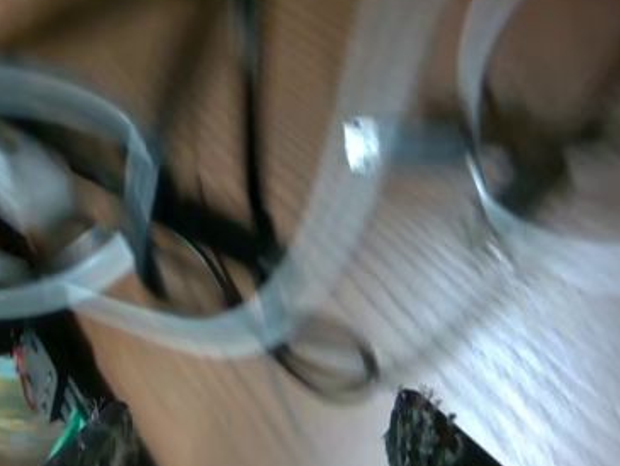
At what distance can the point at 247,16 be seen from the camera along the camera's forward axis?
0.843ft

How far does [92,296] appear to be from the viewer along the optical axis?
0.402 m

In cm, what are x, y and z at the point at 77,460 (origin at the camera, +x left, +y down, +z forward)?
(3.0, 2.9, 6.7)

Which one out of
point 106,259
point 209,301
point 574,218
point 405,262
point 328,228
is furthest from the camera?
point 106,259

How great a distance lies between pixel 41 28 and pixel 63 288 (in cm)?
20.8

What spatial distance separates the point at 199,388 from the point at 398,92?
8.00 inches

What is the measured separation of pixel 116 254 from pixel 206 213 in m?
0.111

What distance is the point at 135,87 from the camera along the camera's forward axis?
0.331 m

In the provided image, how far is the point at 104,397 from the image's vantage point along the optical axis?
40.3 centimetres

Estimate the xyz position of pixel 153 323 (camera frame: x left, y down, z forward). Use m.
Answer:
(0.100, 0.058, 0.344)

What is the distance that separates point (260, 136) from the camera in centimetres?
25.9

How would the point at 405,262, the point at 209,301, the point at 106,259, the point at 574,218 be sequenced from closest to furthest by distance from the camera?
the point at 574,218
the point at 405,262
the point at 209,301
the point at 106,259

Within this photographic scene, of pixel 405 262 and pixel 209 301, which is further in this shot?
pixel 209 301

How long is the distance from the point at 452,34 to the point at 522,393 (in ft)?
0.397

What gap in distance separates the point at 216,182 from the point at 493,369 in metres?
0.161

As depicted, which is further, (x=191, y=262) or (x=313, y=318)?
(x=191, y=262)

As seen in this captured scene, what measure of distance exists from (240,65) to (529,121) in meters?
0.139

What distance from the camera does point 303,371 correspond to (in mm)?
255

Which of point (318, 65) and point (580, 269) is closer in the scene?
point (580, 269)

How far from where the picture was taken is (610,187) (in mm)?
165

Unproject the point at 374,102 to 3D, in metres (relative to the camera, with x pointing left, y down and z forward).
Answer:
(-0.024, -0.049, 0.215)

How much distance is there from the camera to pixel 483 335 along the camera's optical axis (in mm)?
195

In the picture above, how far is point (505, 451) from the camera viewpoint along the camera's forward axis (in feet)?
0.634
